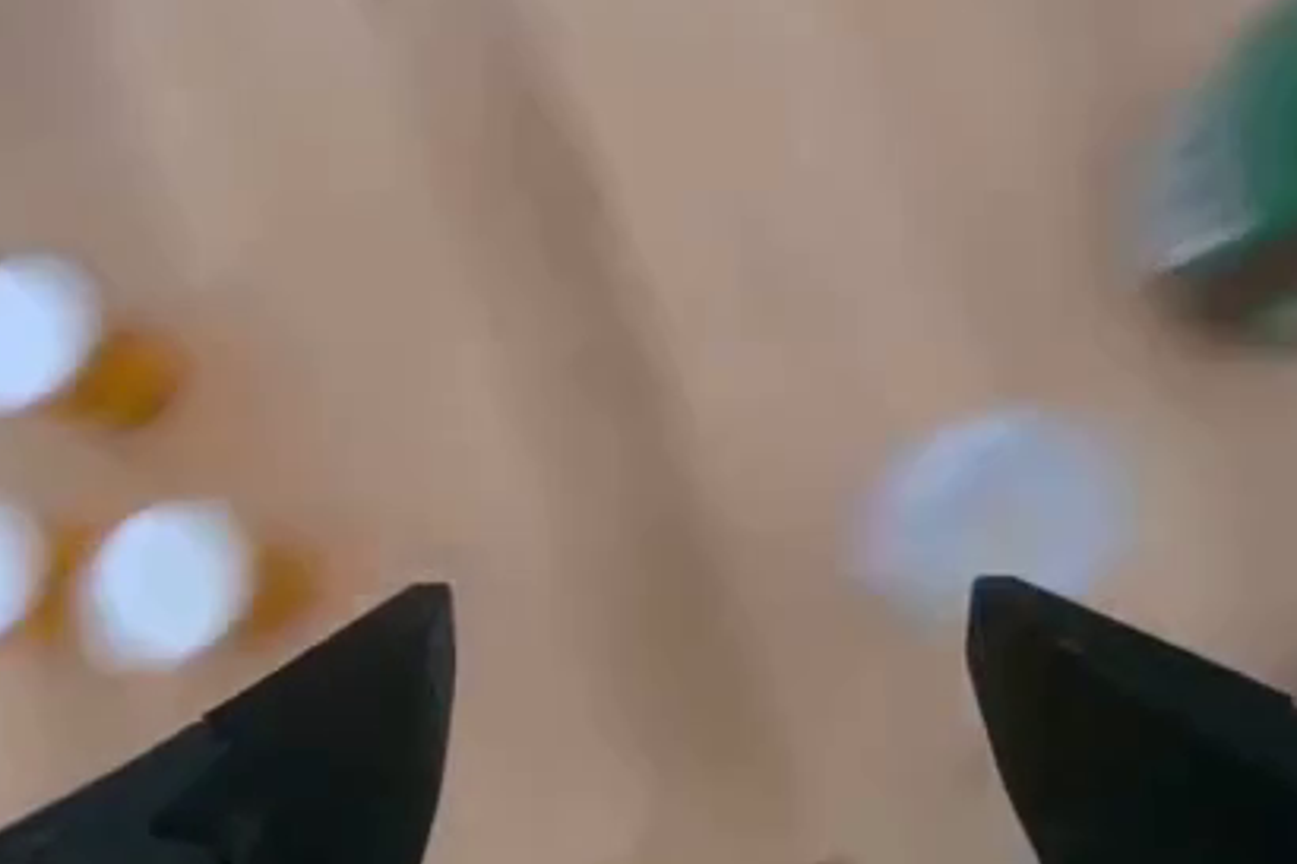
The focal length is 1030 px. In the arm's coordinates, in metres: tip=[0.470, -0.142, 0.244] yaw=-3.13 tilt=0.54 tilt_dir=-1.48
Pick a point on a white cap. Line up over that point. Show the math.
White cap: at (11, 340)
Where the gripper would land: (697, 644)
Gap right in the picture ~ -0.173 m
Gap up in the picture ~ 0.073 m
Picture right, in the arm's axes = (cos(yaw), sin(yaw)) = (cos(-3.13), sin(-3.13)) = (-1.000, -0.012)
Picture up, in the arm's axes = (-sin(yaw), cos(yaw)) = (0.012, -1.000)
Move = gap right * picture right + gap up * picture up = -0.173 * (-1.000, -0.012) + 0.073 * (0.012, -1.000) = (0.174, -0.071) m
New position = tip + move = (0.470, -0.142) + (0.174, -0.071) = (0.644, -0.213) m
Length of the move = sqrt(0.174**2 + (-0.071)**2) = 0.188 m
Already lined up (within 0.02 m)? 0.188 >= 0.02, so no
